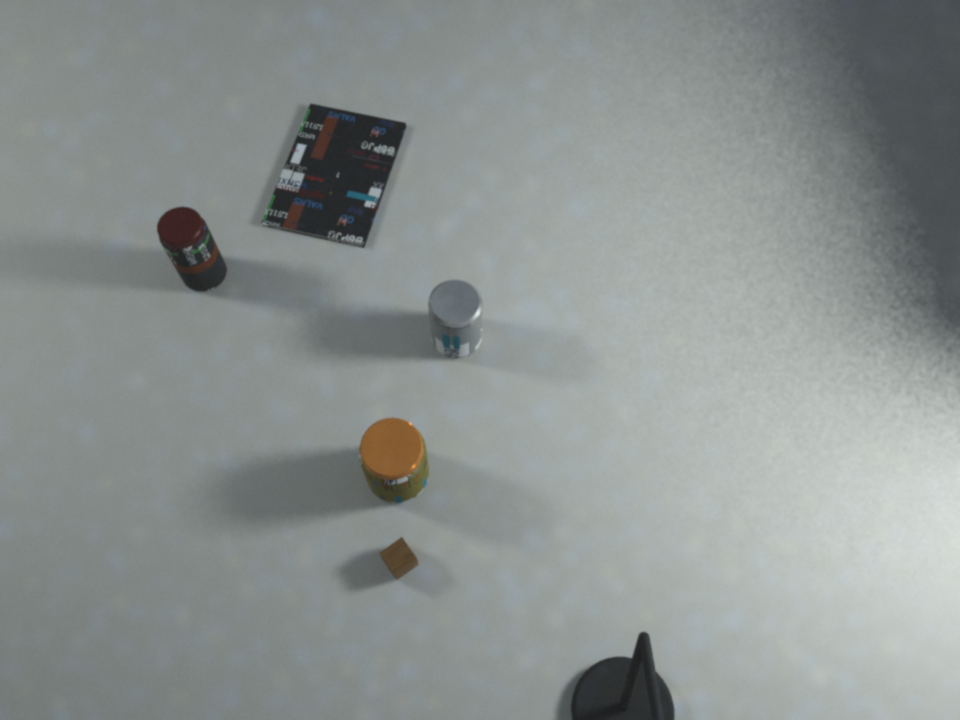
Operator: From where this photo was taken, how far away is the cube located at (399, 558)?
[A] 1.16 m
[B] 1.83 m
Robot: [A] 1.16 m
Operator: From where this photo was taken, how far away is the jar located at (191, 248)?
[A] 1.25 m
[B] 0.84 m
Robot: [A] 1.25 m
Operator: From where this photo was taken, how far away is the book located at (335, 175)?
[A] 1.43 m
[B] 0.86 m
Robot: [A] 1.43 m
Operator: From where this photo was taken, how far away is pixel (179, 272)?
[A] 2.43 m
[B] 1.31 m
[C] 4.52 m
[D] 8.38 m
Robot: [B] 1.31 m
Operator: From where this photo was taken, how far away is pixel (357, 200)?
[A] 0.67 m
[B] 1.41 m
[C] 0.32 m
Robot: [B] 1.41 m
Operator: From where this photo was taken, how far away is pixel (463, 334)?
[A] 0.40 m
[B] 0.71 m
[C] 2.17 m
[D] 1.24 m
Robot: [D] 1.24 m
